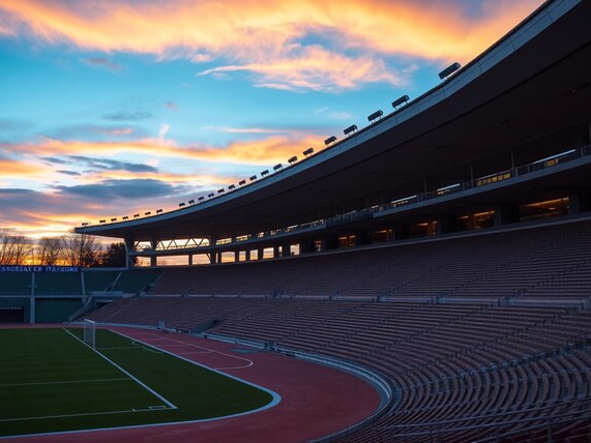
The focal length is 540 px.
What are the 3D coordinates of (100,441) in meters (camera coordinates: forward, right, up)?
(16.67, -5.96, -6.74)

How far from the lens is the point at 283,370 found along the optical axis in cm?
3005

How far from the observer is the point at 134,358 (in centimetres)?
3513

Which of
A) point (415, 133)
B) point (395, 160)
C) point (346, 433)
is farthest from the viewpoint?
point (395, 160)

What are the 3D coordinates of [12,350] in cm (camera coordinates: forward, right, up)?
(3938, -2037, -929)

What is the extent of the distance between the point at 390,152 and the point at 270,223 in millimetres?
33715

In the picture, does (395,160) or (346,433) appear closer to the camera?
(346,433)

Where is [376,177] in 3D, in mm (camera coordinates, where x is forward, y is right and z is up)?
(38246, 5726, 3117)

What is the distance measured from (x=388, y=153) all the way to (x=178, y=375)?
1706 centimetres

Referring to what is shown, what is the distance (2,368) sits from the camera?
30538 mm

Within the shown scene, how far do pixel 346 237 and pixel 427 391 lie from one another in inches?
1558

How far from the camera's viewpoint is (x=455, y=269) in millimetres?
34256

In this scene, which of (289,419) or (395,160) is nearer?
(289,419)

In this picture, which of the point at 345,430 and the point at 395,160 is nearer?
the point at 345,430

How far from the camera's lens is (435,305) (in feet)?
102

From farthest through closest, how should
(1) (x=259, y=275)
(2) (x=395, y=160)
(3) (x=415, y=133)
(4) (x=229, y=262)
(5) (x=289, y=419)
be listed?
(4) (x=229, y=262), (1) (x=259, y=275), (2) (x=395, y=160), (3) (x=415, y=133), (5) (x=289, y=419)

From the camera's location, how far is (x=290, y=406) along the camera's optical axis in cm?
2166

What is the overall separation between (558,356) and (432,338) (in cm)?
968

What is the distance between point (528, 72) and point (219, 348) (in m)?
29.4

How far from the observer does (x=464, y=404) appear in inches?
614

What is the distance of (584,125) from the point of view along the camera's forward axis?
26540 mm

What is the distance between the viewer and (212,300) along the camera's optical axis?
199ft

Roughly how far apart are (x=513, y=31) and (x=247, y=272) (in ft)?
166
